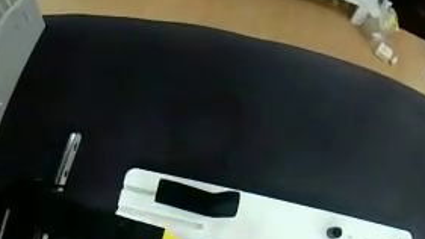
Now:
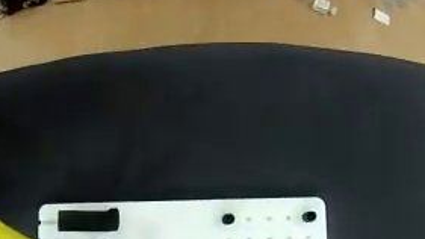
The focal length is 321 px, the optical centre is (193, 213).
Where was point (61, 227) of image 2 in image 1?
[158, 198]
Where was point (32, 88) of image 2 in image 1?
[140, 41]
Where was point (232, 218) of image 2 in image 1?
[337, 233]
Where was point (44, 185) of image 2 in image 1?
[134, 148]
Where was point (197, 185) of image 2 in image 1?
[308, 191]
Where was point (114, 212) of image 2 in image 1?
[228, 196]
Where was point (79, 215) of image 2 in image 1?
[184, 190]
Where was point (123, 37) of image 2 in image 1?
hidden
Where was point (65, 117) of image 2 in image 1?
[177, 81]
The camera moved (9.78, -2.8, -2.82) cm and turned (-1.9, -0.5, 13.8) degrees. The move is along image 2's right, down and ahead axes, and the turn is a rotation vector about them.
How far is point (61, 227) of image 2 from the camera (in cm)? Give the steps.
Match in image 1: (158, 198)
Lens distortion: too large to triangulate
Depth by eye ~ 29.0 cm
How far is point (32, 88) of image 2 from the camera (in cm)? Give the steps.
Match in image 1: (140, 41)
Lens distortion: too large to triangulate
Depth by eye ~ 33.9 cm
